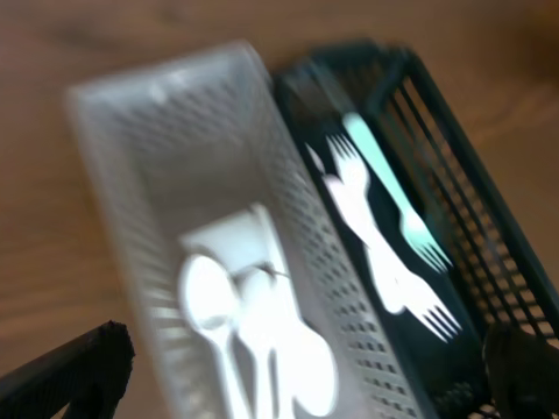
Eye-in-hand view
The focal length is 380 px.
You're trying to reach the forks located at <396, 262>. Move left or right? right
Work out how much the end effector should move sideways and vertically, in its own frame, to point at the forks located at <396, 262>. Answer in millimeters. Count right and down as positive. [77, 105]
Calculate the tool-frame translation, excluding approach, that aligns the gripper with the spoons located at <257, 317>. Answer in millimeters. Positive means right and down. [-36, 136]
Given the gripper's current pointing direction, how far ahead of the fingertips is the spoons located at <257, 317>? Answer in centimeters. 16.1
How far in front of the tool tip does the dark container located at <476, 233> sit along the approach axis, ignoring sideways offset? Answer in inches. 7.1
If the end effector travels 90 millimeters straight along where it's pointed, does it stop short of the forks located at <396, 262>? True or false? True.
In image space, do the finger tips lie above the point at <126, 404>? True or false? True.
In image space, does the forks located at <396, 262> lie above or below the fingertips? Above.
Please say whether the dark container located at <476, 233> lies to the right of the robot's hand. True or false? True.
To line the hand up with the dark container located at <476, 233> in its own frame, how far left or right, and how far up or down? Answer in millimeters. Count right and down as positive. [133, 71]
